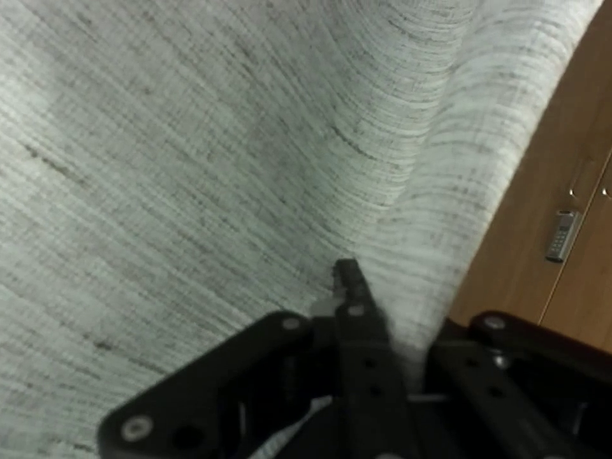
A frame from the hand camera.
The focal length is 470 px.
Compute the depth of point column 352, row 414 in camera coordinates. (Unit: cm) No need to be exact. About 8 cm
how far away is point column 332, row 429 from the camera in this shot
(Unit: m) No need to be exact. About 0.09 m
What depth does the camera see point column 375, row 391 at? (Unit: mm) About 90 mm
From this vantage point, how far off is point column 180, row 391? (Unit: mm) About 94 mm
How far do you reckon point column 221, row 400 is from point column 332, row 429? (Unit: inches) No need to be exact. About 1 in
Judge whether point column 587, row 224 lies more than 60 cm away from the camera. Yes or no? Yes
